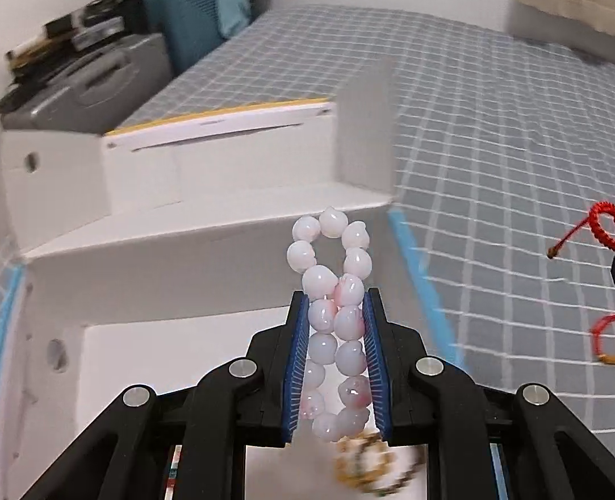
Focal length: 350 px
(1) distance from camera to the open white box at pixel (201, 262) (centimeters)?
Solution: 27.7 centimeters
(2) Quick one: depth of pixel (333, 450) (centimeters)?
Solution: 25.1 centimeters
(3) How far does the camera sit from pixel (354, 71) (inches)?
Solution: 29.0 inches
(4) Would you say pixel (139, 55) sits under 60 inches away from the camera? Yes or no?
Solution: Yes
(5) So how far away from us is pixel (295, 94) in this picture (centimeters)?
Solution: 67.4 centimeters
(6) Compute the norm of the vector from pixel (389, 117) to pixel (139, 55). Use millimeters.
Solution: 758 millimeters
